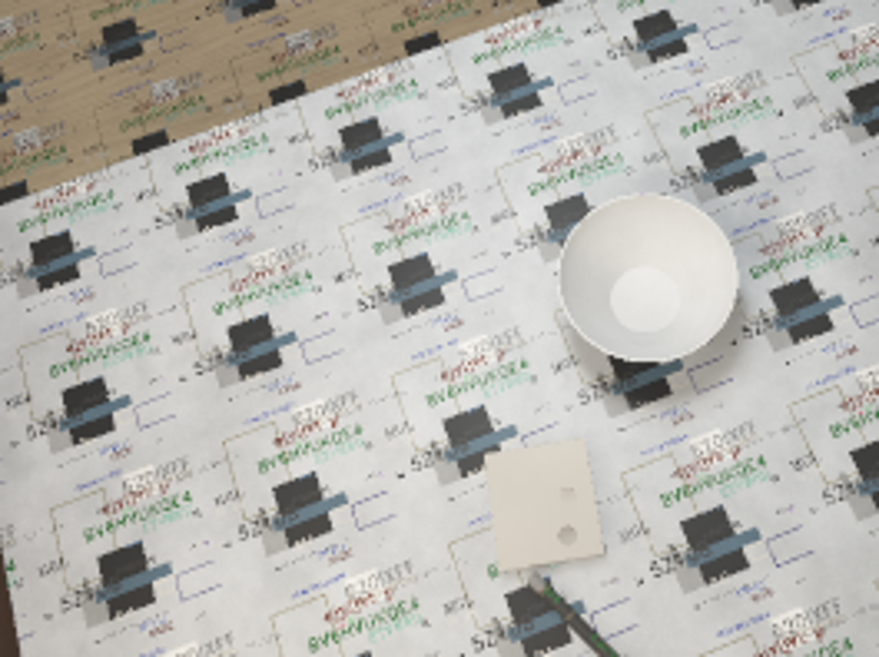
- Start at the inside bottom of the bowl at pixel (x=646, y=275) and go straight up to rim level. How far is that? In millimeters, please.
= 62
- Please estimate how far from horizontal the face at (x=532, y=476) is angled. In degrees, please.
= 0
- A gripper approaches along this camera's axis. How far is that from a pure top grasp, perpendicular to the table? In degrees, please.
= 20
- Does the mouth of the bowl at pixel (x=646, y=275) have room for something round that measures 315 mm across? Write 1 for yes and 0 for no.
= 0
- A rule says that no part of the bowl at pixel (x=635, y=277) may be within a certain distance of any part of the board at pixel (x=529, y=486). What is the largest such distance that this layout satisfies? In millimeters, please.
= 80
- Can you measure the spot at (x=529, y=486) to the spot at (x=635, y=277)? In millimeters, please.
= 213
